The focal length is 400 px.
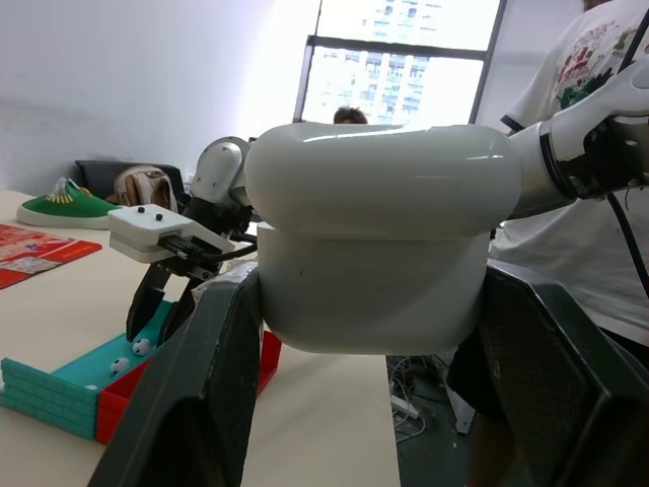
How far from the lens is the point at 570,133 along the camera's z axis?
0.28 m

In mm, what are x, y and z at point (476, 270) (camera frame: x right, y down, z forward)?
(34, 5, 84)

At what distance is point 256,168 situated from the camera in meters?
0.07

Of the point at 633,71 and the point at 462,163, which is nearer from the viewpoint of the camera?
the point at 462,163

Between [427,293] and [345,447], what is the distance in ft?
0.82

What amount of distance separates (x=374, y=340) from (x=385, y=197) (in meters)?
0.03

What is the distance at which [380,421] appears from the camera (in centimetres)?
32.9

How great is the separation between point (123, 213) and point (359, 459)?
251mm

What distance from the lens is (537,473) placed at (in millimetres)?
68

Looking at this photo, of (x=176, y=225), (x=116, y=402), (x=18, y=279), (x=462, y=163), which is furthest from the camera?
(x=18, y=279)

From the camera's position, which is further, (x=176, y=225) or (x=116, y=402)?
(x=176, y=225)

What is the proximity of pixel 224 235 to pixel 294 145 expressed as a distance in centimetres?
31.3

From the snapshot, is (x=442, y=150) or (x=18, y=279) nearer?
(x=442, y=150)

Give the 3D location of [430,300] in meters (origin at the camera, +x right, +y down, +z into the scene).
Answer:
(0.024, 0.012, 0.084)

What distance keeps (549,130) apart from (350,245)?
28.8 centimetres

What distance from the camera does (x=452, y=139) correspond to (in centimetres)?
7.1

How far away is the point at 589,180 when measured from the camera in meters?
0.28

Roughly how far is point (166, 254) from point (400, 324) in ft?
0.85

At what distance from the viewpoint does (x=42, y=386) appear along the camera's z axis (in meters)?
0.26

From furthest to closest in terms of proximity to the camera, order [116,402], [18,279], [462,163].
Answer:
[18,279] → [116,402] → [462,163]

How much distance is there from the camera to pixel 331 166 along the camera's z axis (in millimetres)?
70

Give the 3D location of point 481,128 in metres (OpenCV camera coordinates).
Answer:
(0.031, -0.022, 0.074)

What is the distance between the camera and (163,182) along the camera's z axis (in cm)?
112.5
